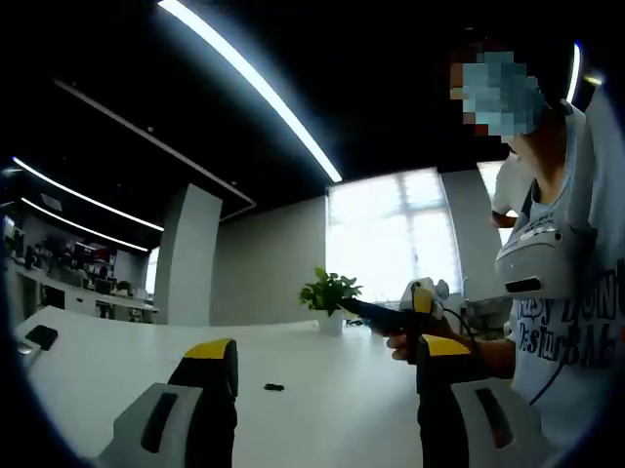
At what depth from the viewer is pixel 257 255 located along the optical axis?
10.398ft

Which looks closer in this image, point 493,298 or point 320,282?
point 320,282

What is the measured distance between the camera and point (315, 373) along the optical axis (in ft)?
1.223

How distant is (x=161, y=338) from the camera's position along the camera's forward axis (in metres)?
0.470

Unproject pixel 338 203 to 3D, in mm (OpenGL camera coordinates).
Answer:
(248, 606, -2949)

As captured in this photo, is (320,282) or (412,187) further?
(412,187)

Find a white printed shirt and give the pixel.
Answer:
[566, 323]

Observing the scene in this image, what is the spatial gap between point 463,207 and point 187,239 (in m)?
3.810

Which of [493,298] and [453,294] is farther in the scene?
[453,294]

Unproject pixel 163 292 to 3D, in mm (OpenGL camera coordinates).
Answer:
(-2211, -658, -2223)

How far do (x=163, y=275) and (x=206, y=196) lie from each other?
149.0cm

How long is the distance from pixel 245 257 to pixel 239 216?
88.9 cm

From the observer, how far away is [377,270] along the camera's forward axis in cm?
244.3

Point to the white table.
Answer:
[117, 342]

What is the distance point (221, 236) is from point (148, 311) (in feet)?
7.404

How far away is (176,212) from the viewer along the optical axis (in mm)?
2654

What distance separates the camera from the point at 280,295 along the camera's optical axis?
2.787 meters

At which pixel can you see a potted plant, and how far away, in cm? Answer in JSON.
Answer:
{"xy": [331, 292], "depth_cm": 108.3}

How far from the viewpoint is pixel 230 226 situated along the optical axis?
144.91 inches

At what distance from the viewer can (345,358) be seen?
500 mm
